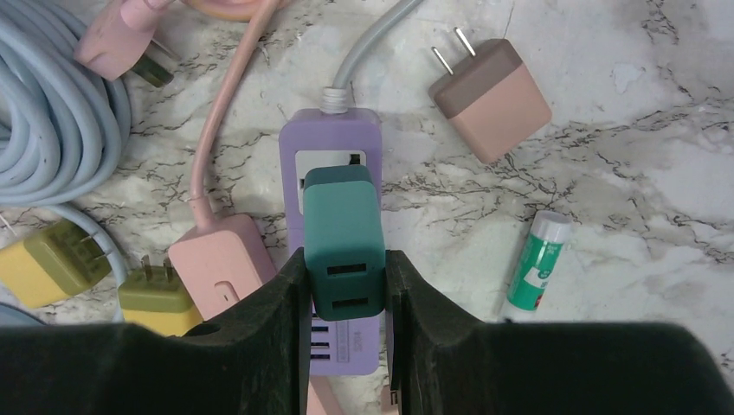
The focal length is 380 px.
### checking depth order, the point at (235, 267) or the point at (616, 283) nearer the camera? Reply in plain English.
Pretty sure it's the point at (235, 267).

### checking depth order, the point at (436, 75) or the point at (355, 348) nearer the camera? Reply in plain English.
Pretty sure it's the point at (436, 75).

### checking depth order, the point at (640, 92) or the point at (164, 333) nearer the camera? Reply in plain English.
Pretty sure it's the point at (640, 92).

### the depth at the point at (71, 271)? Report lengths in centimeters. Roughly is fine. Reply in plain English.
Roughly 21 centimeters.

